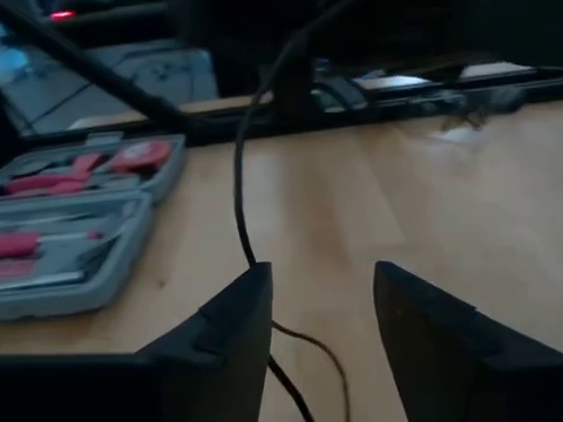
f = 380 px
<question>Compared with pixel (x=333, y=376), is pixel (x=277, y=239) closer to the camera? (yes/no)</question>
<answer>no</answer>
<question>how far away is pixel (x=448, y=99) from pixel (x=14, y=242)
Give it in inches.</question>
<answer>17.4 in</answer>
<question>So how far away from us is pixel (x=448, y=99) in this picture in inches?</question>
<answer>16.8 in</answer>
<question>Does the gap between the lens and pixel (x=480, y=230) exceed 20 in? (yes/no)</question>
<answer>no</answer>
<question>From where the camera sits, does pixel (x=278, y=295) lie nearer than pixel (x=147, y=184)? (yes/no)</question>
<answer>yes</answer>
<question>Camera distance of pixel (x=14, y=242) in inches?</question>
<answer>11.9 in</answer>
